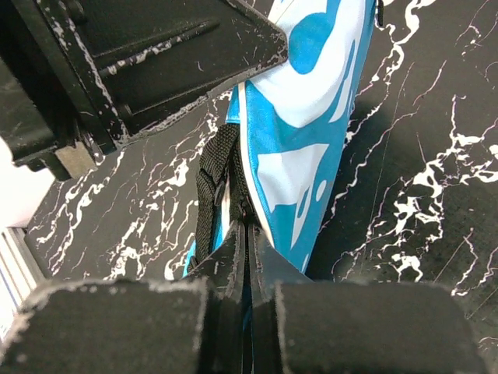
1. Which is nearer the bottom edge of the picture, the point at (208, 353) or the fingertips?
The point at (208, 353)
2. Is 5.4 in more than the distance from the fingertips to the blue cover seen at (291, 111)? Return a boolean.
True
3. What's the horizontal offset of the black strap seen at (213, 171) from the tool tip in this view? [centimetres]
Left by 1.5 cm
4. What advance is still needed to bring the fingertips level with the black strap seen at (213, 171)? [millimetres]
Approx. 11 mm
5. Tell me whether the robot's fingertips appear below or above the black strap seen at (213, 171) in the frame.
Below
